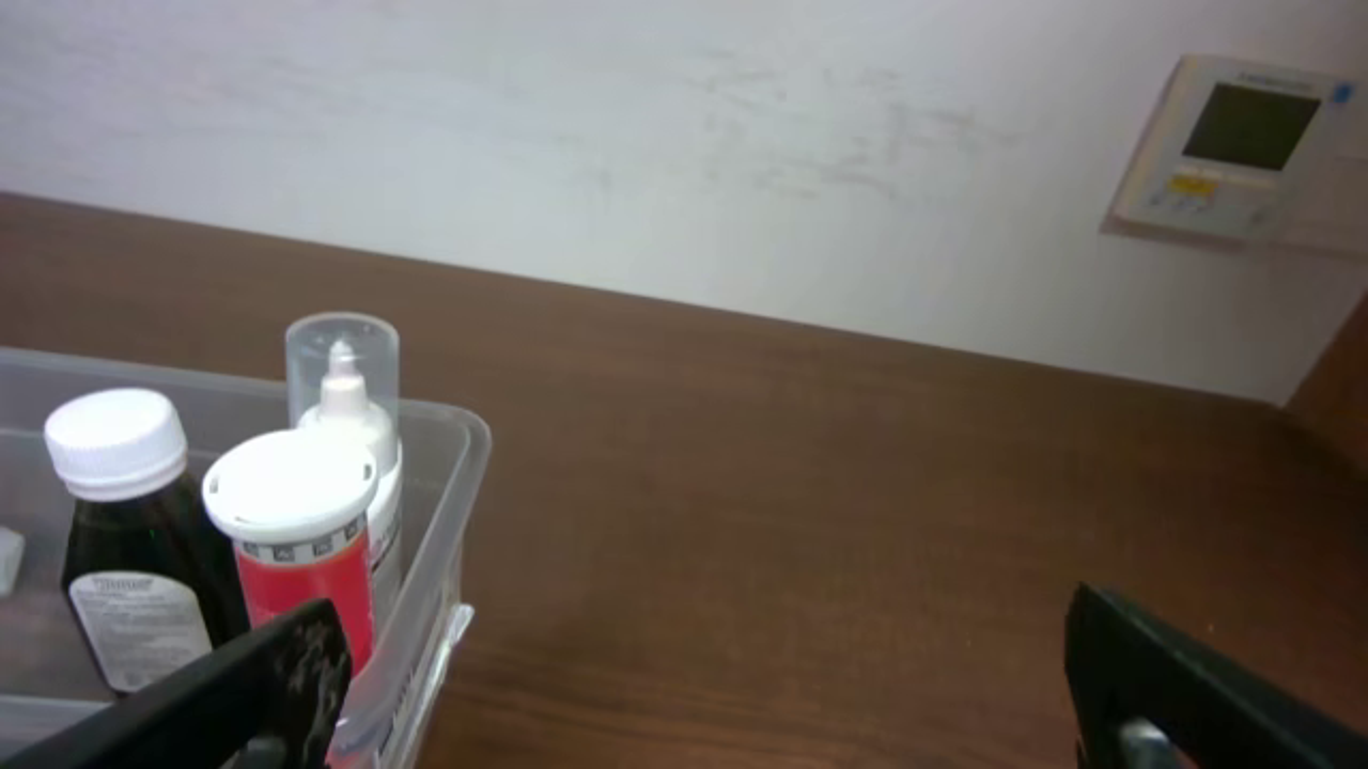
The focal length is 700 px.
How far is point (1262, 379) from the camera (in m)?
0.62
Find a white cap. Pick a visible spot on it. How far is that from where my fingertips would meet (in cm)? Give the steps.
Where the fingertips would meet: at (676, 636), depth ≈ 9.5 cm
White cap: at (112, 434), depth ≈ 18.9 cm
Ahead = object depth − fingertip depth = 18.9 − 9.5 = 9.4 cm
Right of the fingertips ≈ -15.6 cm
Down from the fingertips ≈ -2.0 cm
Total distance = √(ahead² + right² + down²) = √(9.4² + (-15.6)² + (-2.0)²) = 18.3 cm
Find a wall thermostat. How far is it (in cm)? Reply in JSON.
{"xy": [1247, 120], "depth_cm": 50.8}
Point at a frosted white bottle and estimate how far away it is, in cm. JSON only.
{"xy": [349, 415], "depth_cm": 20.2}
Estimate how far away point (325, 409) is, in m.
0.20
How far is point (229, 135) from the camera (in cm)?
57.1
